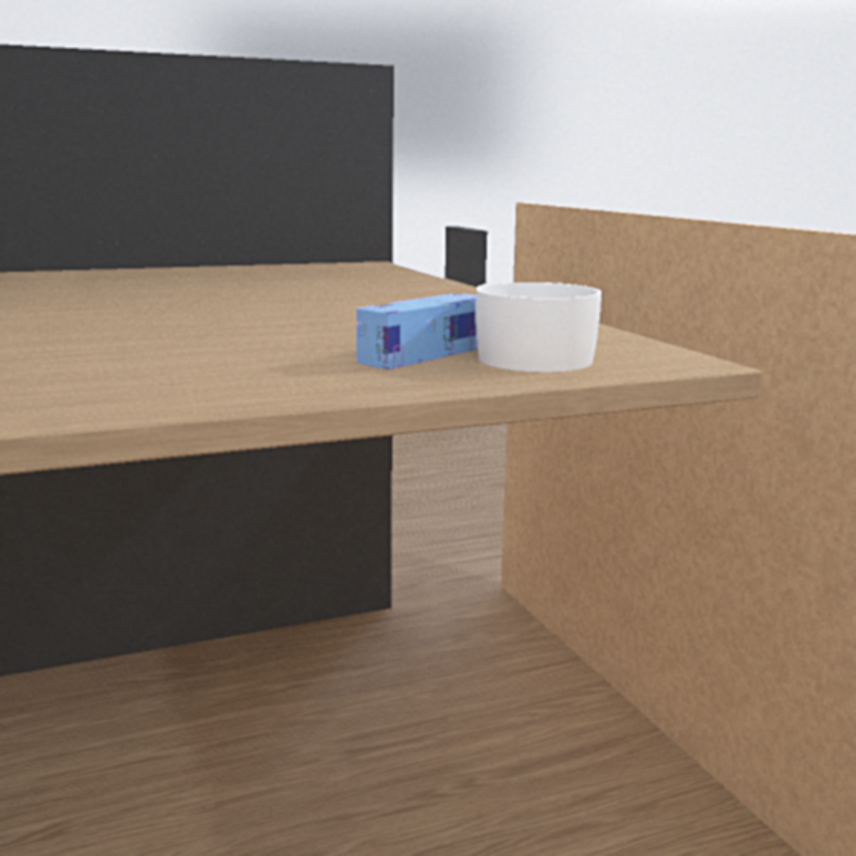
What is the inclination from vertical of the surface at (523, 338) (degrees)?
4
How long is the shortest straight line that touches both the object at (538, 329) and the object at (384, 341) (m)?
0.014
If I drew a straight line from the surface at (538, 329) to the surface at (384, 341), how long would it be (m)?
0.157
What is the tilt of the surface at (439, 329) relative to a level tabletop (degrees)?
90
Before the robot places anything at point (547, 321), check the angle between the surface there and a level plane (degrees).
89
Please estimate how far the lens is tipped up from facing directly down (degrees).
74
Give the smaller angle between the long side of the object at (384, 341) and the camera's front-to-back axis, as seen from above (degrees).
40
